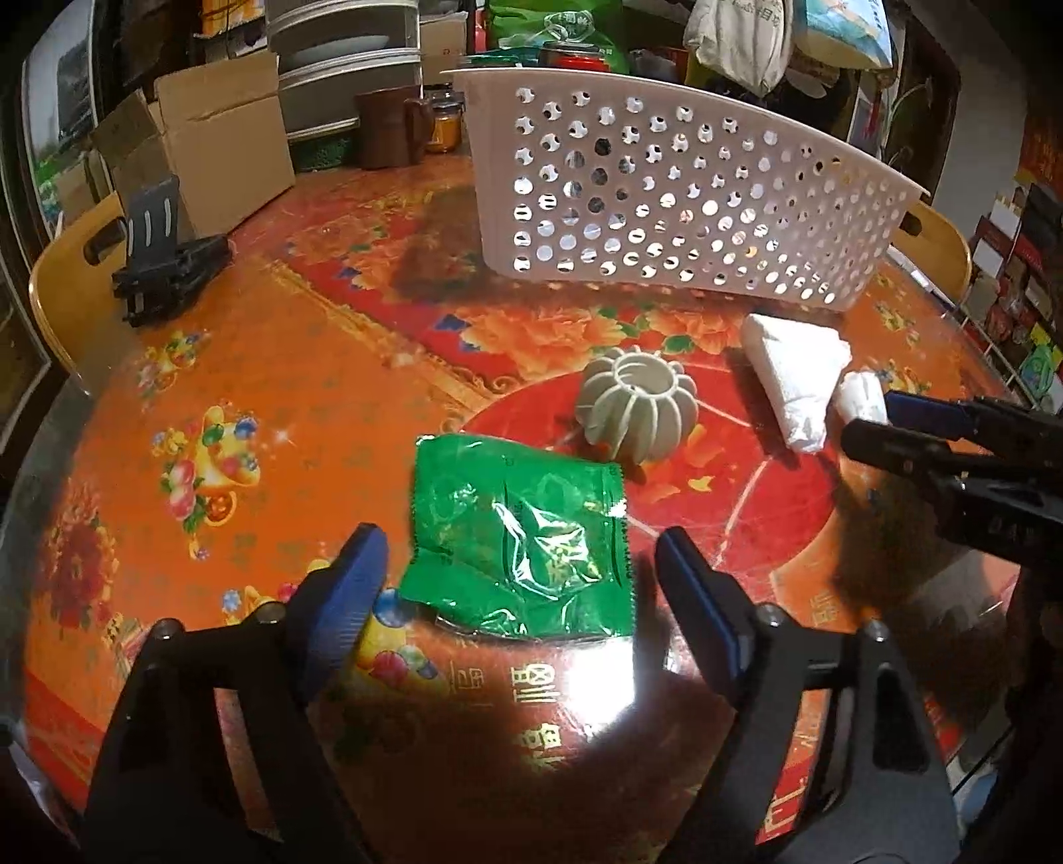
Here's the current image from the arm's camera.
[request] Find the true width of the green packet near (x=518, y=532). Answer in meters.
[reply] 0.067 m.
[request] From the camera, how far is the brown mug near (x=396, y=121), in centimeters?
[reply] 38.2 cm.
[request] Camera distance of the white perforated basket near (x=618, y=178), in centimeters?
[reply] 16.0 cm.
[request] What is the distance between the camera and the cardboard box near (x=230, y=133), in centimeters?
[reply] 26.5 cm.
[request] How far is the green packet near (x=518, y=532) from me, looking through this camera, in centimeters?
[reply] 11.6 cm.
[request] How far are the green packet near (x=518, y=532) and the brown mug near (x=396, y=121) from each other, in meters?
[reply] 0.500 m.
